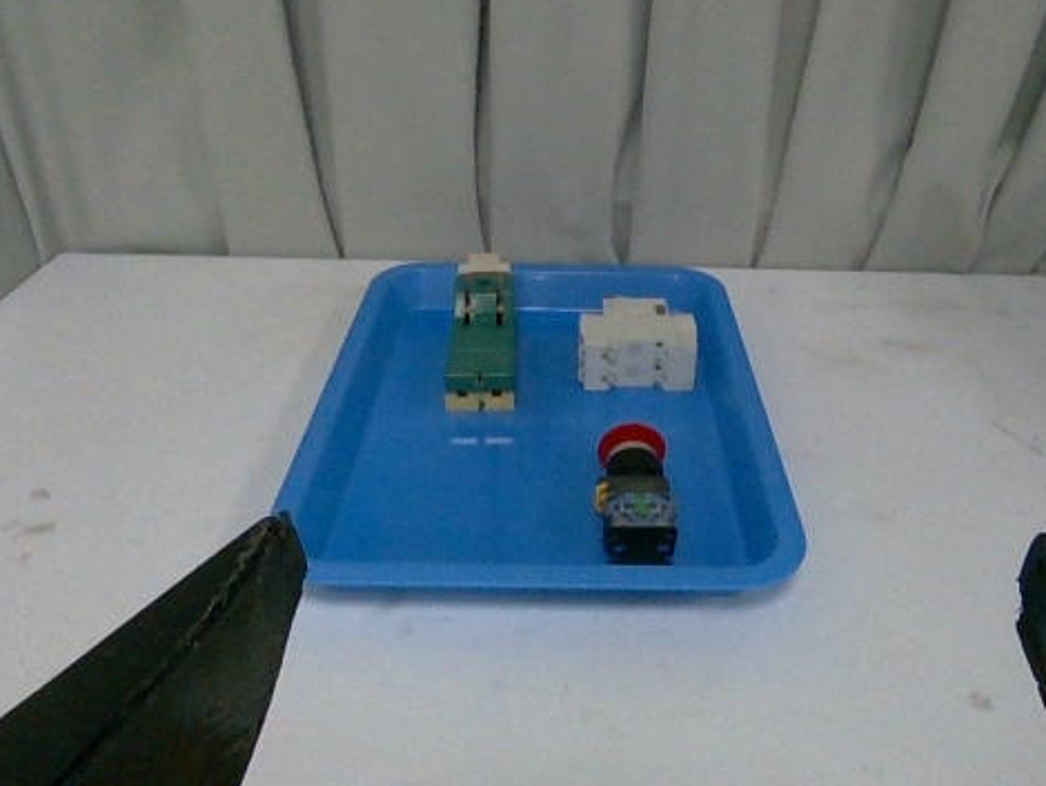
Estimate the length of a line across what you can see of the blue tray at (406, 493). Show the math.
Physical span ≈ 25.7 cm
Edges: (309, 423), (770, 432)
Apparent span = √((770 − 309)² + (432 − 423)²) = 461 px
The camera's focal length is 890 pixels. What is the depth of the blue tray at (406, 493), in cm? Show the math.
Distance from the camera = focal length × physical span / apparent span = 890 × 25.7 / 461 = 49.6 cm
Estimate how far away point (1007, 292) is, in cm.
72.1
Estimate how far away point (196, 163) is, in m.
0.698
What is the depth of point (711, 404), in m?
0.568
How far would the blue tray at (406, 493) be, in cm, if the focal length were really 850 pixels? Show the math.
Distance from the camera = focal length × physical span / apparent span = 850 × 25.7 / 461 = 47.4 cm
